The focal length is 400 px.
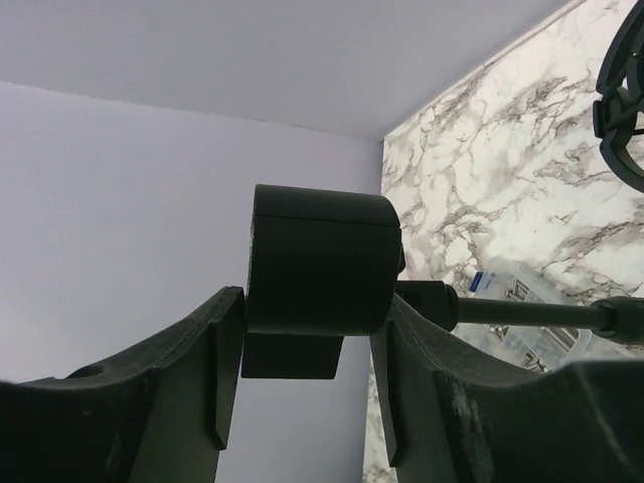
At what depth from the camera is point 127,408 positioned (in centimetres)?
6.2

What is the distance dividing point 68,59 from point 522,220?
0.692 meters

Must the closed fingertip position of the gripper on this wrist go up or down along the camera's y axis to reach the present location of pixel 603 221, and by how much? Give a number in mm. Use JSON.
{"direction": "up", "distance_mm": 39}

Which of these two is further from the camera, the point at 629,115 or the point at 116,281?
the point at 116,281

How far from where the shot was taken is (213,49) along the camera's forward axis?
55.8 cm

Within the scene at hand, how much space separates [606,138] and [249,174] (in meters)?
0.686

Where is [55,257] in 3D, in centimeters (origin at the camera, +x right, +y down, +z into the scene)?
(-46.8, 2.3, 68.0)

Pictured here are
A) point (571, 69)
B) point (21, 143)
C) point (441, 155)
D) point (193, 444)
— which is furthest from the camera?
point (21, 143)

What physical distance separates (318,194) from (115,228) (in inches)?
27.92

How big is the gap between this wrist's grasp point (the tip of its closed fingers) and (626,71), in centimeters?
15.4

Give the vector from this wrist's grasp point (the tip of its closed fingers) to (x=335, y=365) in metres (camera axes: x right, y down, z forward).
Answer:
(0.010, 0.029, 0.010)

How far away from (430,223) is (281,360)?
1.706 feet

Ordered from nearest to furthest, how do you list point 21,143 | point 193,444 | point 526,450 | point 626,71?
point 526,450 → point 193,444 → point 626,71 → point 21,143

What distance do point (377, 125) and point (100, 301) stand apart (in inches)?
24.25

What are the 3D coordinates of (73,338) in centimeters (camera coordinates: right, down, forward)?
(-43.7, 16.5, 68.1)

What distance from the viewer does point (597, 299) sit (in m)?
0.354

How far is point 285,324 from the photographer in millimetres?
109

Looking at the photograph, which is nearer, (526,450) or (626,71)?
(526,450)

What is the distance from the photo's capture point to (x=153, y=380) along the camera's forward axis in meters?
0.072

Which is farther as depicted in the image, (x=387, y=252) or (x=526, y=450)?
(x=387, y=252)

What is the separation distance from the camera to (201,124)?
76.7cm

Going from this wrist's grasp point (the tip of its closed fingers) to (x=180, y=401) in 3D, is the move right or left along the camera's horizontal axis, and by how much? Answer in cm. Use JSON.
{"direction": "left", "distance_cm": 2.5}

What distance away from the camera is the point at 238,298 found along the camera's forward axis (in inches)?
5.35

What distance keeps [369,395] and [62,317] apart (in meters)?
0.579

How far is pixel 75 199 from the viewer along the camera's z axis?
0.695m

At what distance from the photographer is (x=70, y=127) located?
0.699 meters

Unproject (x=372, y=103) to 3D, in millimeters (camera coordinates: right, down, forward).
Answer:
(85, -248, 696)
